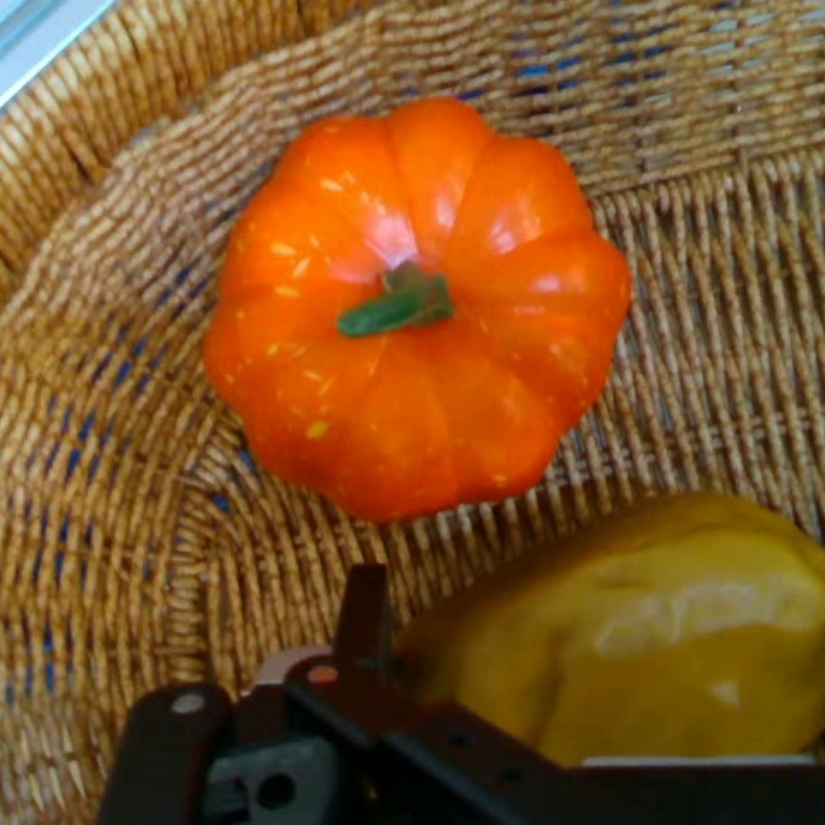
Is the orange vegetable small enough across to fit a 4.2cm opening? (Y/N)
N

